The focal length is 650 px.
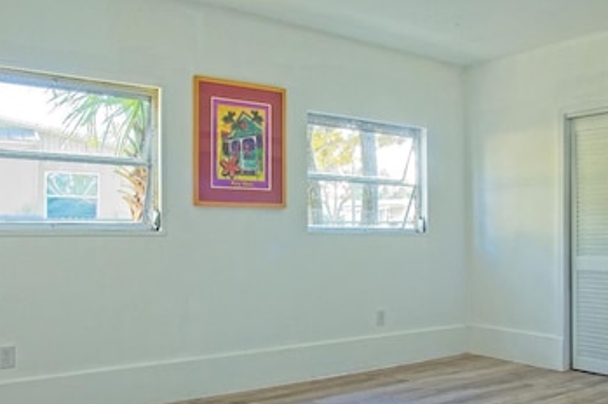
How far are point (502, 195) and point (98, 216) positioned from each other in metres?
3.24

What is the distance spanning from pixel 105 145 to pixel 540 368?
3.57 metres

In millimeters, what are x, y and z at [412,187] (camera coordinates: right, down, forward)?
(901, -120, 5394)

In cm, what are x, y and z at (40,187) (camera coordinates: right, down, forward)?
(-147, -8, 364)

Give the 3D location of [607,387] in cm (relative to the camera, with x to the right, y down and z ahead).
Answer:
(206, 126, 433)

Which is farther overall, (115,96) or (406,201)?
(406,201)

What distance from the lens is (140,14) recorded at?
3.93 m

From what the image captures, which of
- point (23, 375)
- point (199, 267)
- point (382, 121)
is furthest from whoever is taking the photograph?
point (382, 121)

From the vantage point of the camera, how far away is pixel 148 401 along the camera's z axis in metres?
3.82

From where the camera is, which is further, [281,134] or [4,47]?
[281,134]

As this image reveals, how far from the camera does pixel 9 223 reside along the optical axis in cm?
352

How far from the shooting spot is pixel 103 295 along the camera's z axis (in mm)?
3727

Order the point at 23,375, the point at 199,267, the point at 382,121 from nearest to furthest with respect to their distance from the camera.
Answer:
the point at 23,375, the point at 199,267, the point at 382,121

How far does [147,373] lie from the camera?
3.82 meters

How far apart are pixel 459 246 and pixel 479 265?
24 centimetres

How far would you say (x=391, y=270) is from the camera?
16.6ft

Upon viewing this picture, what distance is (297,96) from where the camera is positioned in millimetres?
4600

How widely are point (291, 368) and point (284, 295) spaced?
0.51 meters

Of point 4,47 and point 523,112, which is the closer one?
point 4,47

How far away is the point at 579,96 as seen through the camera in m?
4.86

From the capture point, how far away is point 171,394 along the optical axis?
154 inches

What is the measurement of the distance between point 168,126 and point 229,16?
33.8 inches

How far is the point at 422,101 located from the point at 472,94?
56 cm
